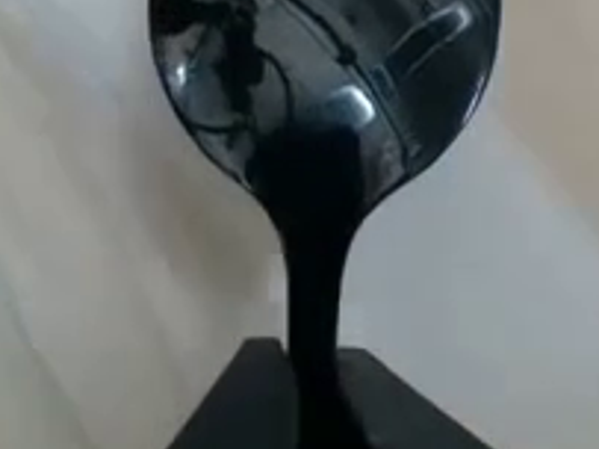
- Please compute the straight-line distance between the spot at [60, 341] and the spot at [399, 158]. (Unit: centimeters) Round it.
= 5
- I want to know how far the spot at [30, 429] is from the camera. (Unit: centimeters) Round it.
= 12
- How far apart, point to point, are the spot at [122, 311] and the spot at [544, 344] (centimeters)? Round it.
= 6
